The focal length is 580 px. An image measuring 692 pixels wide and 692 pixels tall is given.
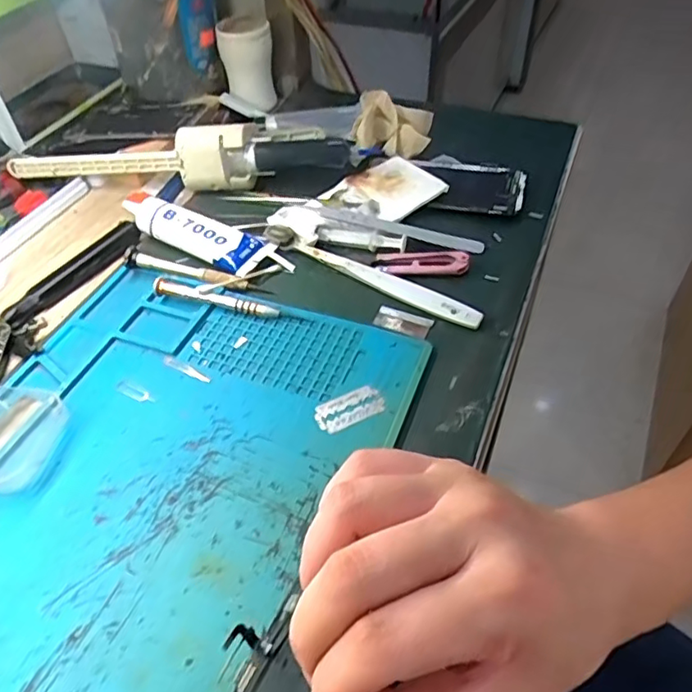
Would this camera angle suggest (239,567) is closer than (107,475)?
Yes

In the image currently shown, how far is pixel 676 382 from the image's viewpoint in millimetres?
1089

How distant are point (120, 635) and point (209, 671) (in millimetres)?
47

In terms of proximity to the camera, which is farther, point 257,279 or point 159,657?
point 257,279

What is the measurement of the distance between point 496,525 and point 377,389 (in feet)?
0.576

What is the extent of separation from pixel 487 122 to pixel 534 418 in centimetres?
97.3

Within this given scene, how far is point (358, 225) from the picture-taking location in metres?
0.452

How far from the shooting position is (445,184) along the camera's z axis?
1.589 ft

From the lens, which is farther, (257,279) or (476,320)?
(257,279)

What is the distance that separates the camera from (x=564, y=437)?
1448 millimetres

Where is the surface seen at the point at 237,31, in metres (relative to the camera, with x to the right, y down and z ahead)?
(-0.110, -0.318, 0.589)

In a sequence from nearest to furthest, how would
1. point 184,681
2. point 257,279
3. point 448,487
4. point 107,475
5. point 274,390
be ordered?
point 448,487, point 184,681, point 107,475, point 274,390, point 257,279

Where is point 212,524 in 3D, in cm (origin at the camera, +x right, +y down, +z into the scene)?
(-7.0, 9.4, 30.6)

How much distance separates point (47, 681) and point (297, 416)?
6.87 inches

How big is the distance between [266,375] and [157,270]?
0.437 feet

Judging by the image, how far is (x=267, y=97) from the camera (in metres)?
0.626

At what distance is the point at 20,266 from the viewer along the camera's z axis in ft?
1.547

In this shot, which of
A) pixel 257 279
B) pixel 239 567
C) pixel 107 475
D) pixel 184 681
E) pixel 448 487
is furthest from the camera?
pixel 257 279

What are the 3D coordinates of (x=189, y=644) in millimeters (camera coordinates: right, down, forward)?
(-72, 138, 268)

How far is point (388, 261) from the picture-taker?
43.6 cm

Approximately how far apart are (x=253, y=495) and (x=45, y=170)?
1.254 feet

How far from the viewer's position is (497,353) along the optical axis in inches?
14.93

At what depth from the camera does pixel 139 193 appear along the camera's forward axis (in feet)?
1.744
